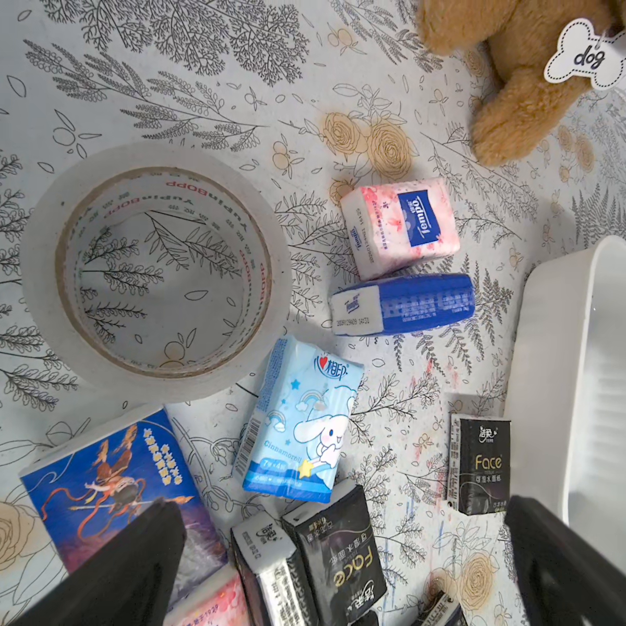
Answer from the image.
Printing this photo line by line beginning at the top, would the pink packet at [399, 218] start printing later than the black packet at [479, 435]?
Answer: no
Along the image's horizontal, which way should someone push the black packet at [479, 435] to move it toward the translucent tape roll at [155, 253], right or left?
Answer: left
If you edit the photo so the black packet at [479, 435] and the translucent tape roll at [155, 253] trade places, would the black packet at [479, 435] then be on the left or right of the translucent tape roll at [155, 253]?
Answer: left
